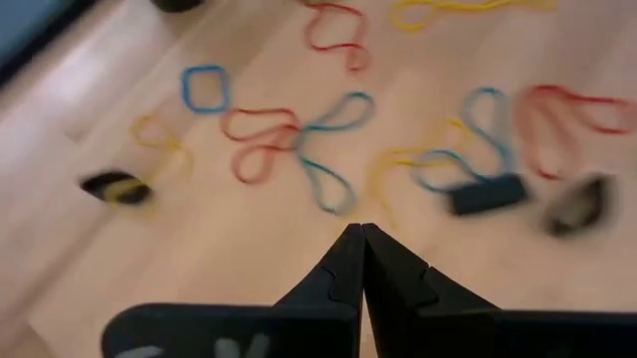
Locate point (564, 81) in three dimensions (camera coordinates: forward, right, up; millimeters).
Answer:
(274, 209, 87)

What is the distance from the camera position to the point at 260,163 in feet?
0.933

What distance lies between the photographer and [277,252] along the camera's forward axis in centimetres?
25.4

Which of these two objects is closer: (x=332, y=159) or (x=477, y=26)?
(x=332, y=159)

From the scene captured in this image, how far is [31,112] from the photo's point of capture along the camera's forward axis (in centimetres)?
34.3

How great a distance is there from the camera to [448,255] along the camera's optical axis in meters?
0.237

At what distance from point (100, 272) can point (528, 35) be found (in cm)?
43.4

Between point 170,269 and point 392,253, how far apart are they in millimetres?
233

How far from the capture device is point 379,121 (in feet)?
0.931

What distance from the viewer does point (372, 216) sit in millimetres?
254

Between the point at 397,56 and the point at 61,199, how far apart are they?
1.131 feet

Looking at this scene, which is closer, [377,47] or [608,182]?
[608,182]

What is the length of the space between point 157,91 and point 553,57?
14.91 inches

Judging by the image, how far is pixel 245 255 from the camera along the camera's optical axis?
257 millimetres

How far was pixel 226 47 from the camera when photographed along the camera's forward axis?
0.340 m

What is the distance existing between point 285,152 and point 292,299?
0.231 m

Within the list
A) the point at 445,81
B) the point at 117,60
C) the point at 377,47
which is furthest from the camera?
the point at 117,60

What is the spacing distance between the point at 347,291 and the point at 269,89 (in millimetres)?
280

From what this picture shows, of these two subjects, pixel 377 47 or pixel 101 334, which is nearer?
pixel 101 334

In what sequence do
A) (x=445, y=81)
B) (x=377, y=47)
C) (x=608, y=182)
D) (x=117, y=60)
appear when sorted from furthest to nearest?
(x=117, y=60)
(x=377, y=47)
(x=445, y=81)
(x=608, y=182)

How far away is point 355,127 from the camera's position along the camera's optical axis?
0.934 ft

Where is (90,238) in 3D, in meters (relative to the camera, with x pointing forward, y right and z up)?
(0.280, -0.203, -0.049)

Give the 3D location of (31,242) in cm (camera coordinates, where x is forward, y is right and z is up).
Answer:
(28.7, -26.1, -5.4)
